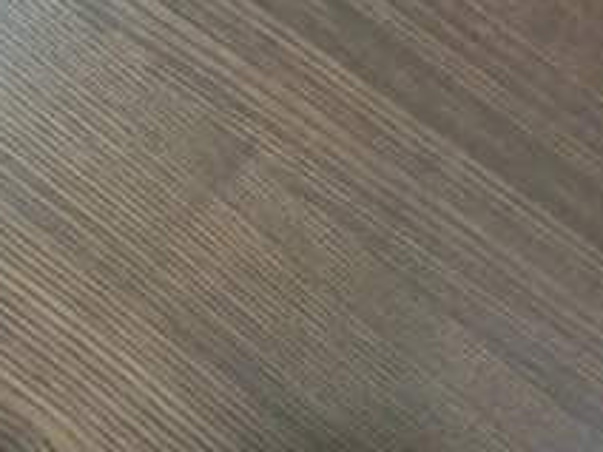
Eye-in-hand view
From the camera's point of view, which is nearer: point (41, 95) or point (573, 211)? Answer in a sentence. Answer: Between point (41, 95) and point (573, 211), the one that comes first in depth is point (41, 95).
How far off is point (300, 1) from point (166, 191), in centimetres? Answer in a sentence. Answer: The Euclidean distance from point (166, 191) to point (300, 1) measures 6.2 cm.
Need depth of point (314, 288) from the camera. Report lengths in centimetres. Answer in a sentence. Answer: Point (314, 288) is at a depth of 25.8 cm.
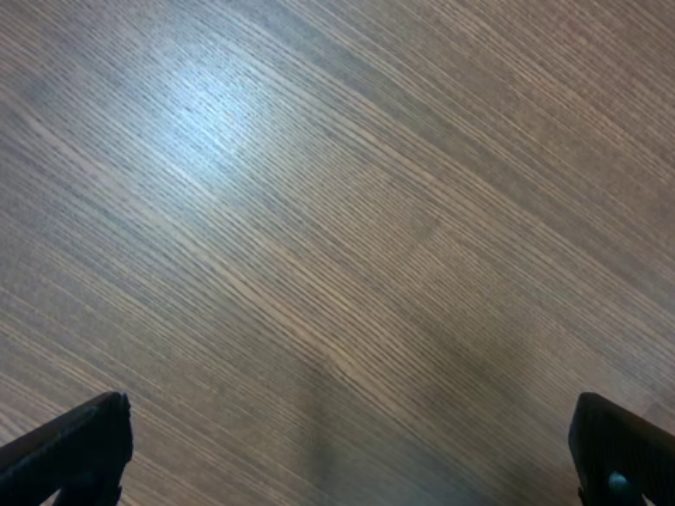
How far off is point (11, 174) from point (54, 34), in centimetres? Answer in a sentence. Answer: The Euclidean distance from point (54, 34) to point (11, 174) measures 7.5 cm.
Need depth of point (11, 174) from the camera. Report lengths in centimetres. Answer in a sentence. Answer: Point (11, 174) is at a depth of 24.0 cm.
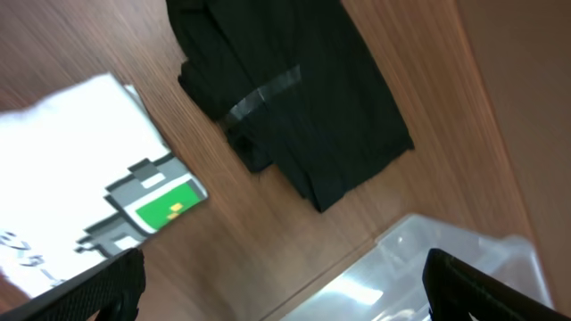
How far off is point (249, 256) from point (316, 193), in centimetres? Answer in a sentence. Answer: The Euclidean distance from point (316, 193) to point (249, 256) measures 11.4 cm.
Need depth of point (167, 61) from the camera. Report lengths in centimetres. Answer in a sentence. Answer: Point (167, 61) is at a depth of 27.9 cm.
